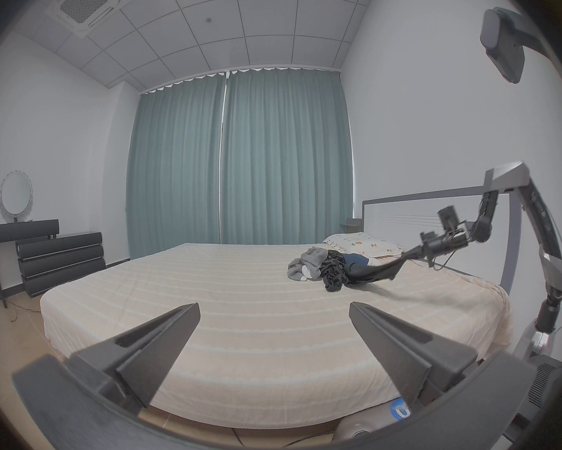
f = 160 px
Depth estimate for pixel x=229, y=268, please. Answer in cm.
~89.7 cm
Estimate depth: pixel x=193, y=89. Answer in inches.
~71.0 in
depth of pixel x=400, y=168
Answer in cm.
~108.2 cm
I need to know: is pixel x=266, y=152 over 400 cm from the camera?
No
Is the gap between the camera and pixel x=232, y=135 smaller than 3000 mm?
Yes
